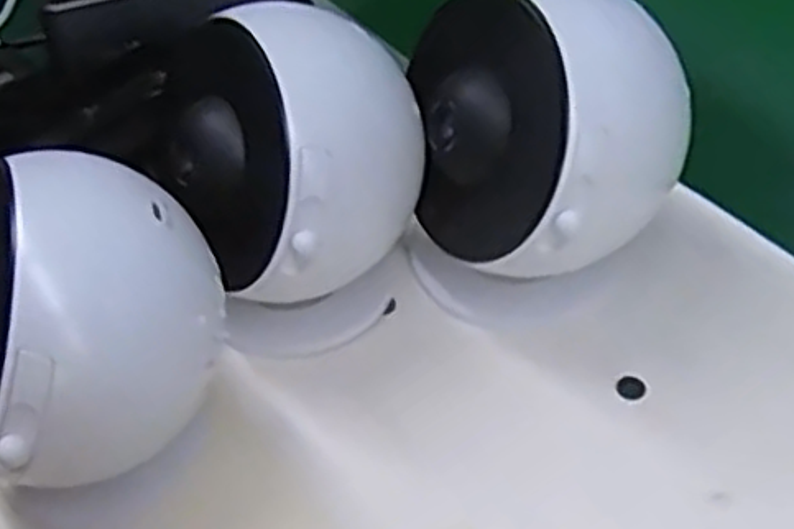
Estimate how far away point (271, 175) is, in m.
0.34
